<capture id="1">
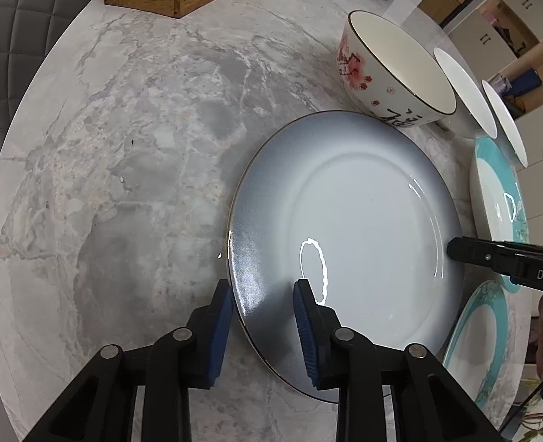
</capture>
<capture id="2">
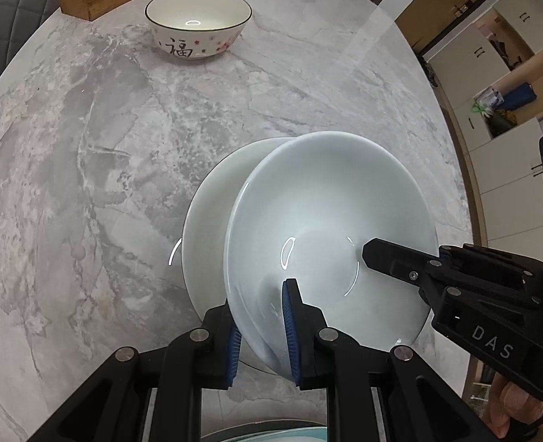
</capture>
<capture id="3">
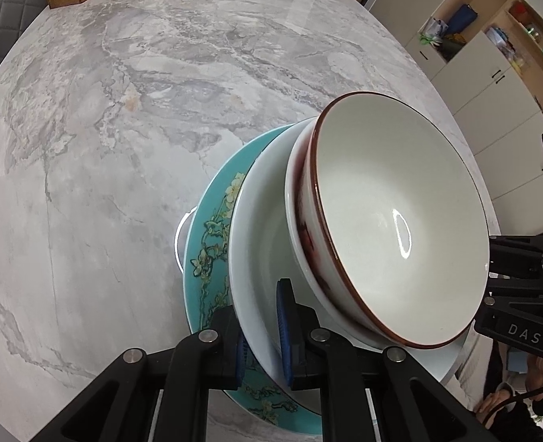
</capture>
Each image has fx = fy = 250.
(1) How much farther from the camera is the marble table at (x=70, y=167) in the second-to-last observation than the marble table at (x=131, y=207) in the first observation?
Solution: 4.5 cm
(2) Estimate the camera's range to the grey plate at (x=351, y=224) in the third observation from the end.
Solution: 17.0 cm
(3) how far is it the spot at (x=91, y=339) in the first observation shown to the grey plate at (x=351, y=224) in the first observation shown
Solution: 19.0 cm
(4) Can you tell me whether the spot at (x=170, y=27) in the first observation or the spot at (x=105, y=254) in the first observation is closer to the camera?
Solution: the spot at (x=105, y=254) in the first observation
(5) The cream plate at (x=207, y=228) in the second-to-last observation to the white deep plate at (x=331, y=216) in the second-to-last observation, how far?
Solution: 8.2 cm
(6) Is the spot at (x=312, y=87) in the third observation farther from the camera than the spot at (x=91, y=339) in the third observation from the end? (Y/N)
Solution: Y
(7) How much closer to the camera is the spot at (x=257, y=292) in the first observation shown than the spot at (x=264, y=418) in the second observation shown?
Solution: 4.7 cm
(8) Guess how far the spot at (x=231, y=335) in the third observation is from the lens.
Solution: 7.9 cm
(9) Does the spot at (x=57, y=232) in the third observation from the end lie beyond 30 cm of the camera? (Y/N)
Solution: N
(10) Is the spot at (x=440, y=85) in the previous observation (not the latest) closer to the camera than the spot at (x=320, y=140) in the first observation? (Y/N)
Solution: N
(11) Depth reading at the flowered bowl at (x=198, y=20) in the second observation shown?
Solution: 27.1 cm
